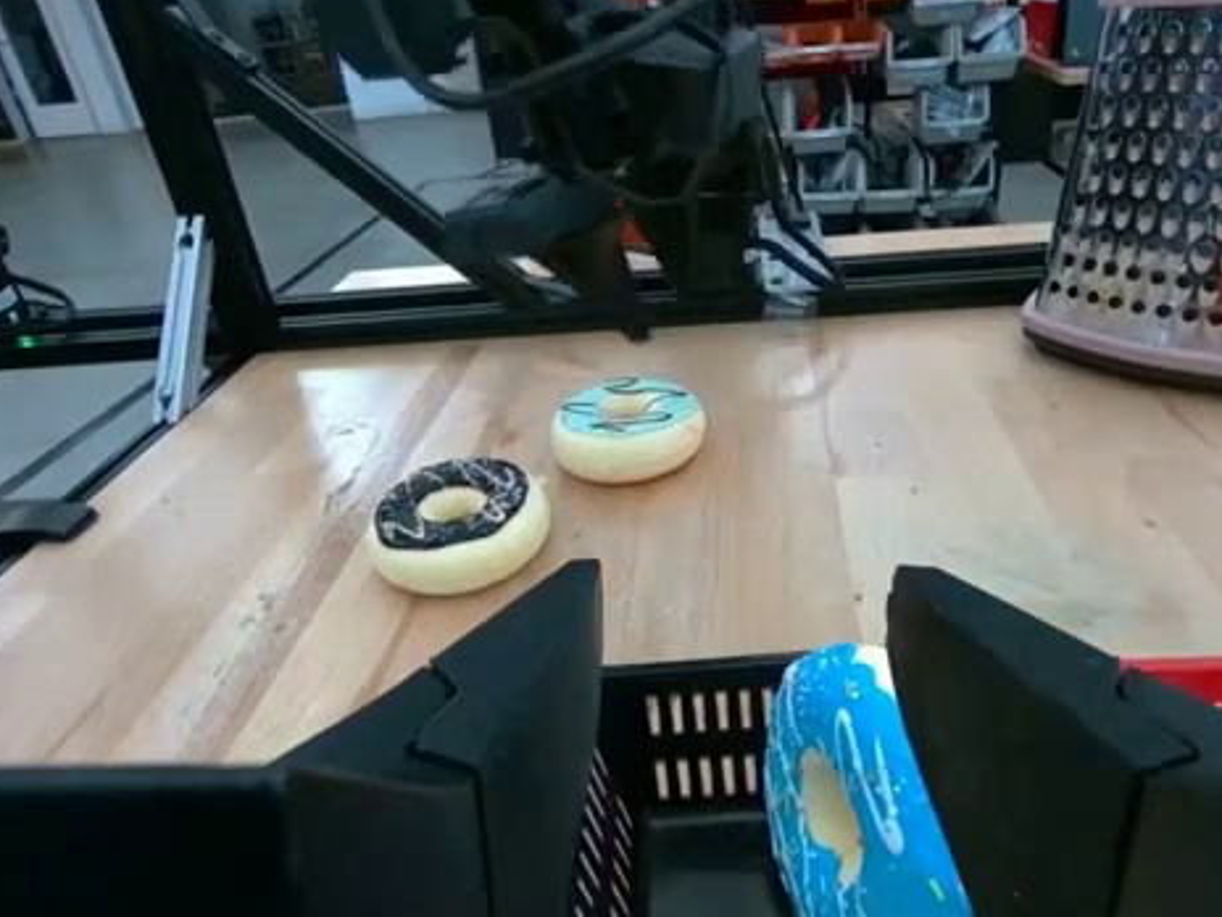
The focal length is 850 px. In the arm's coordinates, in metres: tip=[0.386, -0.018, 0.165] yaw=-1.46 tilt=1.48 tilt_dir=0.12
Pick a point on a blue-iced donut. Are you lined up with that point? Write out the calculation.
Blue-iced donut: pixel (862, 855)
Spot straight below the gripper: below the picture
Gap right in the picture ~ 0.026 m
Gap up in the picture ~ 0.044 m
Picture right, in the arm's axes = (cos(yaw), sin(yaw)) = (cos(-1.46), sin(-1.46)) = (0.111, -0.994)
Picture up, in the arm's axes = (-sin(yaw), cos(yaw)) = (0.994, 0.111)
Move = gap right * picture right + gap up * picture up = 0.026 * (0.111, -0.994) + 0.044 * (0.994, 0.111) = (0.047, -0.021) m
New position = tip + move = (0.386, -0.018) + (0.047, -0.021) = (0.433, -0.039) m
Distance to move = sqrt(0.047**2 + (-0.021)**2) = 0.051 m
Lined up (within 0.02 m)? 0.051 >= 0.02, so no
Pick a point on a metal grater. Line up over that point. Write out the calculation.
Metal grater: pixel (1202, 206)
Spot straight below the gripper: below the picture
Gap right in the picture ~ 0.265 m
Gap up in the picture ~ 0.352 m
Picture right, in the arm's axes = (cos(yaw), sin(yaw)) = (cos(-1.46), sin(-1.46)) = (0.111, -0.994)
Picture up, in the arm's axes = (-sin(yaw), cos(yaw)) = (0.994, 0.111)
Move = gap right * picture right + gap up * picture up = 0.265 * (0.111, -0.994) + 0.352 * (0.994, 0.111) = (0.379, -0.224) m
New position = tip + move = (0.386, -0.018) + (0.379, -0.224) = (0.765, -0.242) m
Distance to move = sqrt(0.379**2 + (-0.224)**2) = 0.440 m
Lined up already (within 0.02 m)? 0.440 >= 0.02, so no
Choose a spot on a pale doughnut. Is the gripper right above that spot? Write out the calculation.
Pale doughnut: pixel (459, 525)
Spot straight below the gripper: below the picture
Gap right in the picture ~ -0.111 m
Gap up in the picture ~ 0.234 m
Picture right, in the arm's axes = (cos(yaw), sin(yaw)) = (cos(-1.46), sin(-1.46)) = (0.111, -0.994)
Picture up, in the arm's axes = (-sin(yaw), cos(yaw)) = (0.994, 0.111)
Move = gap right * picture right + gap up * picture up = -0.111 * (0.111, -0.994) + 0.234 * (0.994, 0.111) = (0.220, 0.136) m
New position = tip + move = (0.386, -0.018) + (0.220, 0.136) = (0.606, 0.118) m
Distance to move = sqrt(0.220**2 + 0.136**2) = 0.259 m
Lined up (within 0.02 m)? 0.259 >= 0.02, so no
